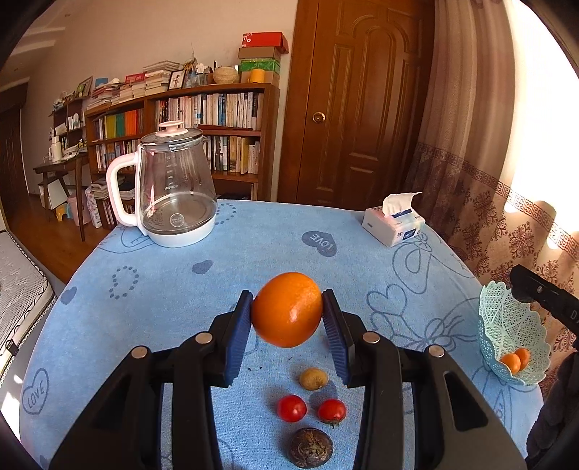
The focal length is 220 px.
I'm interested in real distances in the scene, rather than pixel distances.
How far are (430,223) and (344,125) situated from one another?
0.74m

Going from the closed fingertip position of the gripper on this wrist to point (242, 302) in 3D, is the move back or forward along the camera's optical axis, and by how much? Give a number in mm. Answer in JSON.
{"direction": "back", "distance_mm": 25}

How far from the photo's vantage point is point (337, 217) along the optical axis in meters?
0.50

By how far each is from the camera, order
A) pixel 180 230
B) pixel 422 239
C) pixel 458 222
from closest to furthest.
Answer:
1. pixel 180 230
2. pixel 422 239
3. pixel 458 222

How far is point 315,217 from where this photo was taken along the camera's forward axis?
491mm

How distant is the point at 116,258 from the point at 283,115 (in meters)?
1.22

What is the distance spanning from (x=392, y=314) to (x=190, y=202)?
0.36 metres

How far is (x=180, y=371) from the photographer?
58mm

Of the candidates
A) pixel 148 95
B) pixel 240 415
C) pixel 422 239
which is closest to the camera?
pixel 240 415

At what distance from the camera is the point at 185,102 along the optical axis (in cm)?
105.7

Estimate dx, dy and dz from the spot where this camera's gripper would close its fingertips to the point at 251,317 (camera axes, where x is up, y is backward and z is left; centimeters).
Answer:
(-0.7, 1.9, 1.9)

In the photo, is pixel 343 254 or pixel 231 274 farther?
pixel 343 254

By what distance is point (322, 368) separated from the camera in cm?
21.4

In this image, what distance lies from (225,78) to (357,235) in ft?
3.51

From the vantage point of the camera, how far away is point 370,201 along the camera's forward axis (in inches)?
54.03

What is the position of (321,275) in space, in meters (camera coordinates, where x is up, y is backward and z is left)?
(-0.057, -0.337, -0.052)

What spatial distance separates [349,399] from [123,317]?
0.28m

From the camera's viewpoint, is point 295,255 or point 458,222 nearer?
point 295,255

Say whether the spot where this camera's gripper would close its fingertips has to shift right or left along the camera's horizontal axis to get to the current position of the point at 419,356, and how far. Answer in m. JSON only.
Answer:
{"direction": "right", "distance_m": 0.051}

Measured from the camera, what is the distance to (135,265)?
294 mm

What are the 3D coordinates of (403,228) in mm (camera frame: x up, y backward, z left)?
(21, -412, -238)

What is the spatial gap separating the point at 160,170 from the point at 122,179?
5.776 feet

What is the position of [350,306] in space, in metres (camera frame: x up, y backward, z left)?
(-0.095, -0.291, -0.087)

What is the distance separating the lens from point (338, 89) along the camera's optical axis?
106.1 centimetres

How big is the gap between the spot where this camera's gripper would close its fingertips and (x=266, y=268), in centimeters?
20.9

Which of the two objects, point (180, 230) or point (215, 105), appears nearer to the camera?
point (180, 230)

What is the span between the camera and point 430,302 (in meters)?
0.30
